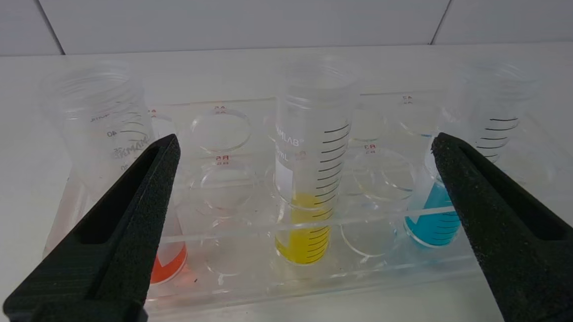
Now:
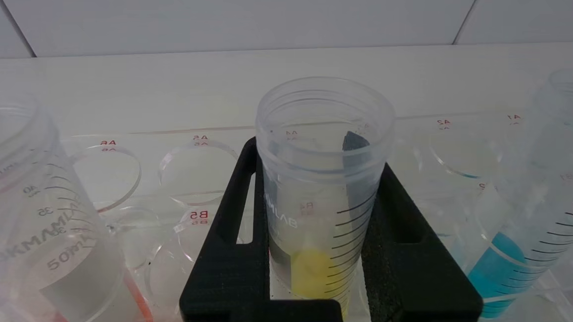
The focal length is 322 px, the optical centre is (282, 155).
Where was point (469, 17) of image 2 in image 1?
[443, 20]
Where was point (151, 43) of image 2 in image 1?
[166, 43]
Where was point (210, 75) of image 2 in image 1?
[218, 70]
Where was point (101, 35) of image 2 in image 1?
[123, 35]
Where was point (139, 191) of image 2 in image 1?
hidden
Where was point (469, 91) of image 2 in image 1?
[441, 83]
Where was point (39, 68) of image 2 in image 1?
[70, 63]
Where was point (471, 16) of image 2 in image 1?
[444, 20]
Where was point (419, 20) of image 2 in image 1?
[399, 23]
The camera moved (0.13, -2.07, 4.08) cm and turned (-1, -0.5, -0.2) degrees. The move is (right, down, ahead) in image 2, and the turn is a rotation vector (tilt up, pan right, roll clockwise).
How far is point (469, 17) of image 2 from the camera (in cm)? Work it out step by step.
Match in image 1: (443, 20)
Lens distortion: small
Corrected for the turn = (443, 20) rotated by (1, 0.5, 0.2) degrees = (448, 13)
Parallax in x = 448 - 469 = -21 px
Pixels from centre = 448 - 282 = 166 px
Depth = (focal length · move right - pixels from centre · move ahead) / parallax = (322 · 0.13 - 166 · 4.08) / (-21) = (41.86 - 677.28) / (-21) = -635.42 / (-21) = 30.3 cm
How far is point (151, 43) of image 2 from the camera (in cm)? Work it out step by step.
Match in image 1: (166, 43)
Lens distortion: small
Corrected for the turn = (166, 43) rotated by (1, 0.5, 0.2) degrees = (169, 37)
Parallax in x = 169 - 151 = 18 px
Pixels from centre = 169 - 282 = -113 px
Depth = (focal length · move right - pixels from centre · move ahead) / parallax = (322 · 0.13 - (-113) · 4.08) / 18 = (41.86 - (-461.04)) / 18 = 502.9 / 18 = 27.9 cm
